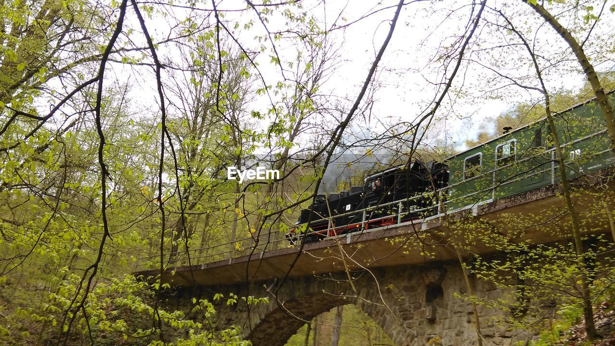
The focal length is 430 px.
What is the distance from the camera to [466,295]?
267 inches

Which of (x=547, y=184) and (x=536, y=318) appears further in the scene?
(x=547, y=184)

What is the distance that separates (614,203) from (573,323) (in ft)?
4.98

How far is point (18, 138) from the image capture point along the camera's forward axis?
6.71m

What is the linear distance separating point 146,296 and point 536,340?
1177 cm

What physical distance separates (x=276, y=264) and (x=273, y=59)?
735 cm

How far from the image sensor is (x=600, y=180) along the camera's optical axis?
4.78 metres

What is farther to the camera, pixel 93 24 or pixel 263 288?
pixel 263 288

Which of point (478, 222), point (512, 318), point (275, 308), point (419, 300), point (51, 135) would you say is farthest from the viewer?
point (275, 308)

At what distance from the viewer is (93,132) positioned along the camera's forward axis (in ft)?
29.1

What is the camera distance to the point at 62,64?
7.13 meters

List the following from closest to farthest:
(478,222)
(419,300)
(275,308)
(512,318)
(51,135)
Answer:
1. (51,135)
2. (512,318)
3. (478,222)
4. (419,300)
5. (275,308)

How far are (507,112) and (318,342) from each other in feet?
50.7

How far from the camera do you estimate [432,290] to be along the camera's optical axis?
752 centimetres

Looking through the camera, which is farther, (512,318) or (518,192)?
(518,192)

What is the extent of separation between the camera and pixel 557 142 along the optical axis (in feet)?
16.7

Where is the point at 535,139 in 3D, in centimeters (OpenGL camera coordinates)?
(324, 48, -612)

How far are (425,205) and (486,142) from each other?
1840 mm

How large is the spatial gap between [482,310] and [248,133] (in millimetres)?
4954

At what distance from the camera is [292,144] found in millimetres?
5008

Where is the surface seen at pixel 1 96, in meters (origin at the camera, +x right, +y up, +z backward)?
(-4.38, 1.09, -6.15)

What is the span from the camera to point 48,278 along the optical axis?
11328mm

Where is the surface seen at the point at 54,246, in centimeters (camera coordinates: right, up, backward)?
(-326, -94, -554)
